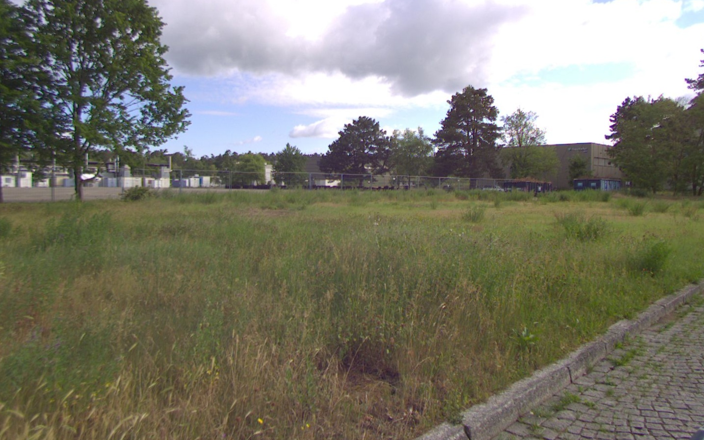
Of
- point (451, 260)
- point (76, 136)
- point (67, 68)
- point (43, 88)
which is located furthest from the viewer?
point (43, 88)

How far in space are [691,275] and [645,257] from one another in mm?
750

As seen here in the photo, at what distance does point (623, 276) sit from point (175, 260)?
6090 mm

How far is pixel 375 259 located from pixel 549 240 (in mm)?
4823

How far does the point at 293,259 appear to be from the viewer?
6.80 m

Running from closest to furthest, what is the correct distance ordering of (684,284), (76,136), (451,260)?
1. (451,260)
2. (684,284)
3. (76,136)

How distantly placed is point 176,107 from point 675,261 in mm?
21964

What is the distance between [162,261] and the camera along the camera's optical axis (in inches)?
246

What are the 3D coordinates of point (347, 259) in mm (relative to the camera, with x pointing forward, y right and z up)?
(6620, -79, -507)

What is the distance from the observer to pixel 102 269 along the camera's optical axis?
241 inches

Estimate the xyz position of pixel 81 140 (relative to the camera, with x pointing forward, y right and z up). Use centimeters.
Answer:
(2104, -1222, 341)

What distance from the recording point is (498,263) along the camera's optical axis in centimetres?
680

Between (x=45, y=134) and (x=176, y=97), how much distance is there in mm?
6279

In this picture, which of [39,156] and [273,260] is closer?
[273,260]

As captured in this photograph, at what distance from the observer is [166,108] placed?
79.1 feet

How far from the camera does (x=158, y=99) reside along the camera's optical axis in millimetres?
21535

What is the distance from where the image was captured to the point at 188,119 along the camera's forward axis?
24550mm

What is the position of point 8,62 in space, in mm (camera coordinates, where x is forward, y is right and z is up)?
(18023, -13541, 5929)

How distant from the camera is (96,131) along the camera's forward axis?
67.1 ft

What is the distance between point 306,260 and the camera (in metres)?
6.73

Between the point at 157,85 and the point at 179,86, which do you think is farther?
the point at 179,86

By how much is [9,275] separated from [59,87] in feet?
61.2

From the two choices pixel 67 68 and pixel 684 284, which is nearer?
pixel 684 284
